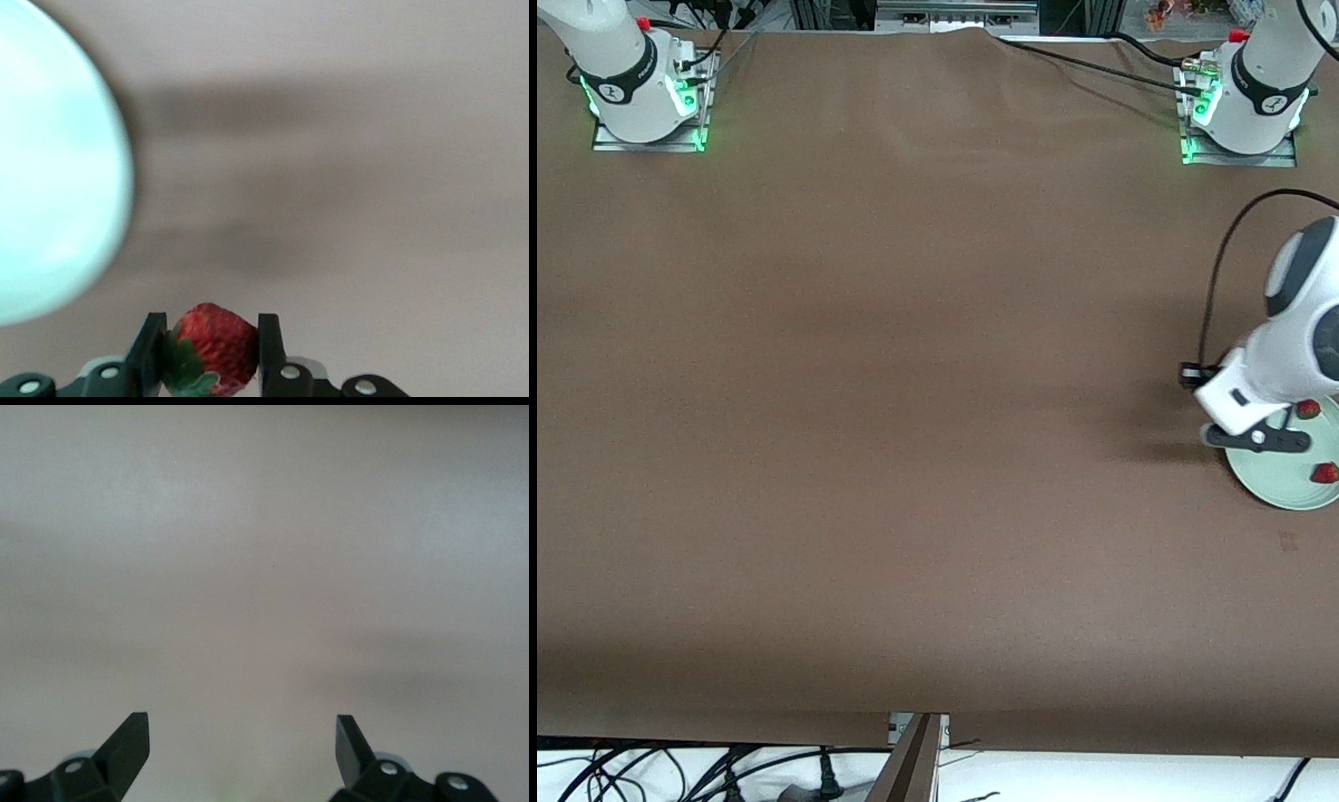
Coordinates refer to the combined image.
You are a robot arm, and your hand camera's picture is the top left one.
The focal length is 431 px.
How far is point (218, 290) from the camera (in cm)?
27.2
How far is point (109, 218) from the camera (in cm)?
24.5
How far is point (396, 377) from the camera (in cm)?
29.6
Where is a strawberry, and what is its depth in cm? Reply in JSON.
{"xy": [208, 354], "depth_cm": 13.4}
